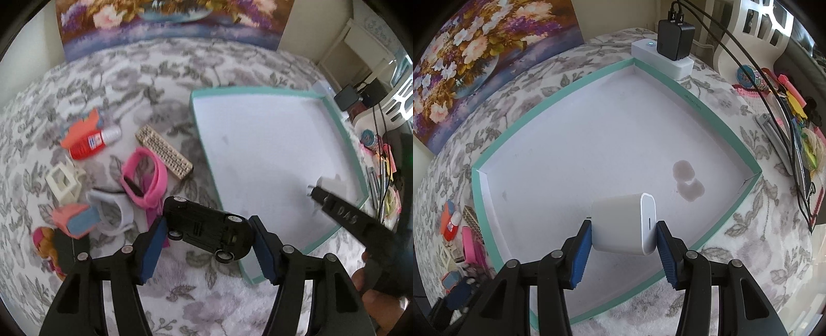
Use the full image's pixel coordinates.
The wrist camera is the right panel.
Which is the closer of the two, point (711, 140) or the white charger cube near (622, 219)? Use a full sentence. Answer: Between point (711, 140) and the white charger cube near (622, 219), the one closer to the camera is the white charger cube near (622, 219).
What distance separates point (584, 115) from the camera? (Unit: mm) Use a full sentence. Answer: From where the picture was taken, point (584, 115) is about 187 millimeters away.
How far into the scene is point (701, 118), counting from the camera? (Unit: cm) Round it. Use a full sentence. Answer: The distance from the camera to point (701, 118) is 17 centimeters.
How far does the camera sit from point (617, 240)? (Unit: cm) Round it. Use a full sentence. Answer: Point (617, 240) appears at a camera distance of 10 centimeters.
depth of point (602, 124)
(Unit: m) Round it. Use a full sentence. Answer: Point (602, 124) appears at a camera distance of 0.18 meters.
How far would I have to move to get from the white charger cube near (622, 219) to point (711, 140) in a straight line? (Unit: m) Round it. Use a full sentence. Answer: The direct distance between the white charger cube near (622, 219) and point (711, 140) works out to 0.15 meters.
